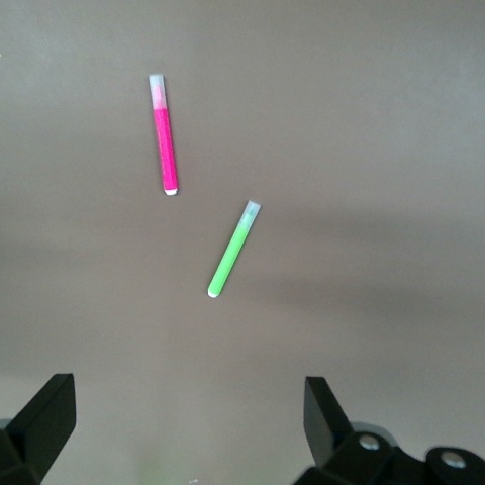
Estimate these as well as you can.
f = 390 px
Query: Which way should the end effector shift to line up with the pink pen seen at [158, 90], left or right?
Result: Left
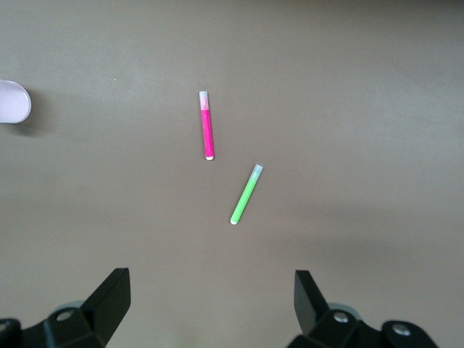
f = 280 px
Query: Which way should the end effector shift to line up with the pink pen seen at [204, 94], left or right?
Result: Left
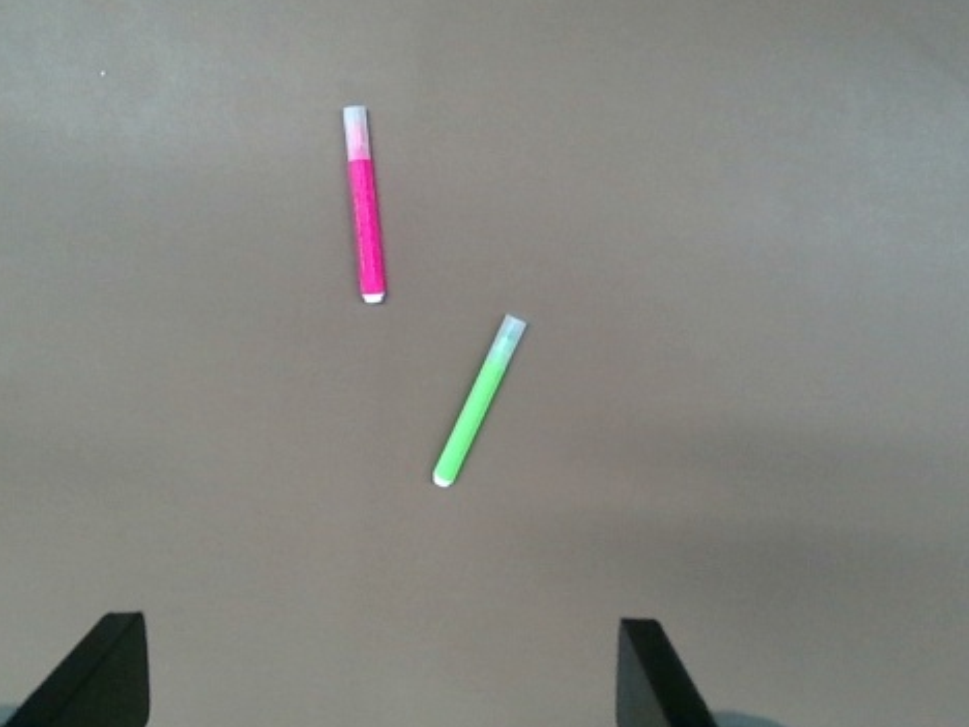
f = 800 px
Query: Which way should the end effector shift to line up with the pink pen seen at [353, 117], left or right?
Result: Left
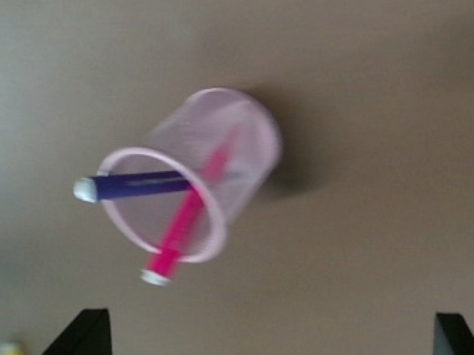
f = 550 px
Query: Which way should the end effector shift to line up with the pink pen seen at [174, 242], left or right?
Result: Left
